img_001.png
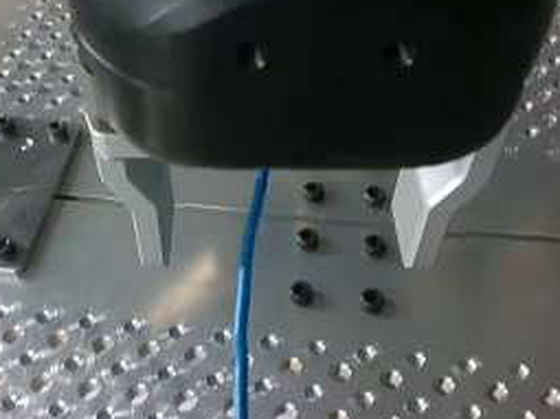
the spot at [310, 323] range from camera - 11.3 inches.
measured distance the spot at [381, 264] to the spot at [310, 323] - 1.8 inches.
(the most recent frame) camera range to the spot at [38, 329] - 11.2 inches.
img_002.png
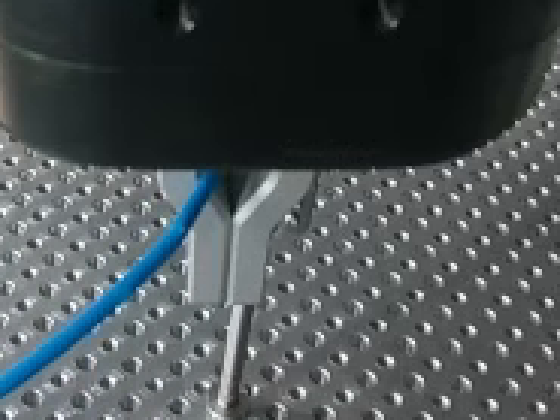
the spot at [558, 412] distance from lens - 15.8 inches.
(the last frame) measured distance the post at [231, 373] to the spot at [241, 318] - 1.2 inches.
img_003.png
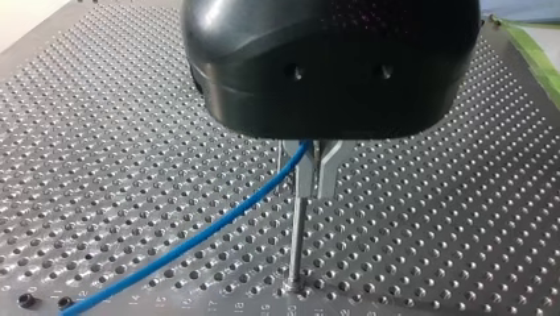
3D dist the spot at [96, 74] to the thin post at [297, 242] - 16.9 inches.
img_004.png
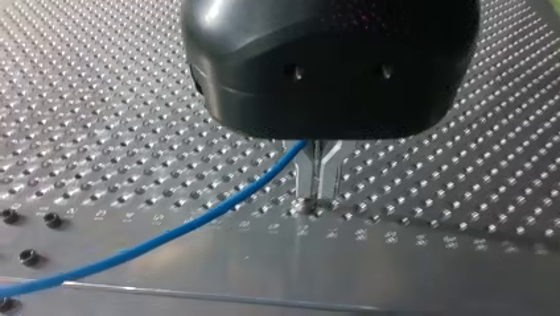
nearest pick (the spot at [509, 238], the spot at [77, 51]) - The spot at [509, 238].
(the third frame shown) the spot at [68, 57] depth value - 23.4 inches.
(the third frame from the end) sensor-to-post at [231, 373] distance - 13.9 inches.
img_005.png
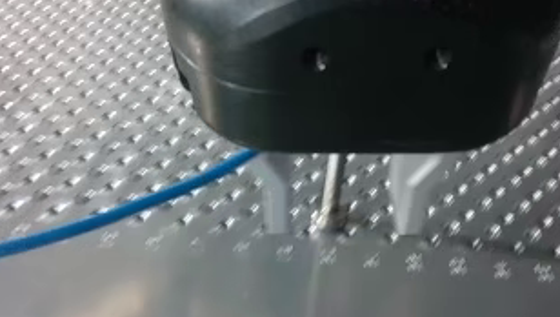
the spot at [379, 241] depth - 10.2 inches.
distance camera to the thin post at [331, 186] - 10.0 inches.
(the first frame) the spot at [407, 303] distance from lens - 11.5 inches.
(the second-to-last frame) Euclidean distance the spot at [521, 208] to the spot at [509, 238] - 1.4 inches.
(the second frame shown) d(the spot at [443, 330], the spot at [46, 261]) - 7.3 inches.
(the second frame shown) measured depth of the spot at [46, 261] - 16.7 inches.
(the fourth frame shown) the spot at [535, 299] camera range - 9.5 inches.
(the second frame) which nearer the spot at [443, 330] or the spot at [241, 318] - The spot at [241, 318].
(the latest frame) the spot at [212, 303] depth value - 8.9 inches.
